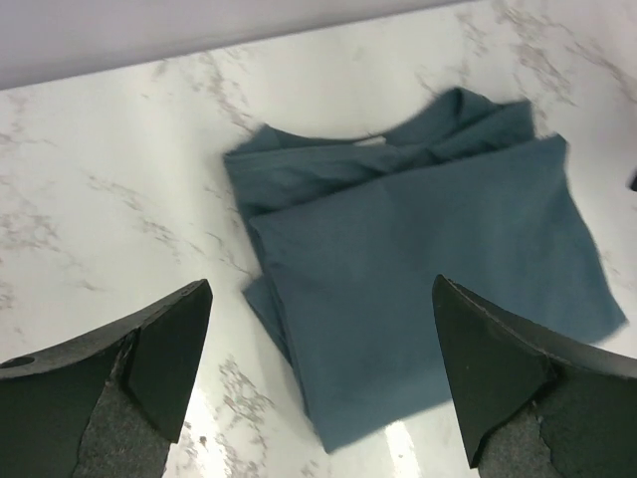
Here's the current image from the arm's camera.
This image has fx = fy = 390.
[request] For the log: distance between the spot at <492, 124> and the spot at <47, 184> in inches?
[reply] 13
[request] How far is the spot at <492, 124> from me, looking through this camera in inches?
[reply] 12
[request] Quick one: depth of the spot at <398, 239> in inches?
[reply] 11
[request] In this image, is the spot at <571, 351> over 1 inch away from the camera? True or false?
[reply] true
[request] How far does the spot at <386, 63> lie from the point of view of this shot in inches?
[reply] 12
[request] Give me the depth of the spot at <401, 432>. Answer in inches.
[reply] 12
